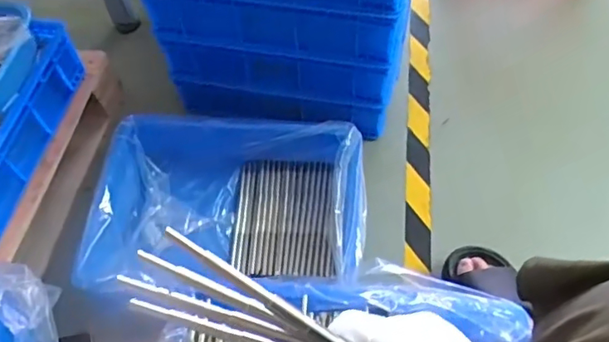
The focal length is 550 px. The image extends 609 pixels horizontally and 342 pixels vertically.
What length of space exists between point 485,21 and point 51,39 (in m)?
1.146

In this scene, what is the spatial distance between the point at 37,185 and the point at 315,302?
529 millimetres

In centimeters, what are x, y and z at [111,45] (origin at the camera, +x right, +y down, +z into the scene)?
(-43.9, -28.6, 124.9)

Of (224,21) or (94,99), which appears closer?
(224,21)

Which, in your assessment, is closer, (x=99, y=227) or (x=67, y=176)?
(x=99, y=227)

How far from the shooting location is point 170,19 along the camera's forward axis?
90.7 cm

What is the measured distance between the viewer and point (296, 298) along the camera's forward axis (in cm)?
65.5

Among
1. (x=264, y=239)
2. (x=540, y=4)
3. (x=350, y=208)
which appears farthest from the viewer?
(x=540, y=4)

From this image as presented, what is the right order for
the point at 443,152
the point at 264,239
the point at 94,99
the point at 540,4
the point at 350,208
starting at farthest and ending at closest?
the point at 443,152 > the point at 540,4 > the point at 94,99 > the point at 264,239 > the point at 350,208

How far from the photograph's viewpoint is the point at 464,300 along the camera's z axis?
2.108 feet

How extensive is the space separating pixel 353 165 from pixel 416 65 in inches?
15.94

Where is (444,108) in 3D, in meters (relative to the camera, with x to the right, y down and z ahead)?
(0.406, -0.182, 1.592)

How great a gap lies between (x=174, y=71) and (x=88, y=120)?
8.21 inches

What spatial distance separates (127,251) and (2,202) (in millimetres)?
201

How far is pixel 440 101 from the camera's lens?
1.607m

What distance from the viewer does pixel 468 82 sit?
5.094 ft

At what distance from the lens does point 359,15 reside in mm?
799

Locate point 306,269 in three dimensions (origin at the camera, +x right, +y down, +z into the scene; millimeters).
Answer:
(3, 158, 883)

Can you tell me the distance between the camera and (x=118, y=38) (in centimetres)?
124.4

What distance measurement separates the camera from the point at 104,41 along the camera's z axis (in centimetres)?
124.3

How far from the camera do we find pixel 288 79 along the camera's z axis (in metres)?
0.953

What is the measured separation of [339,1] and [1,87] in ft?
1.699
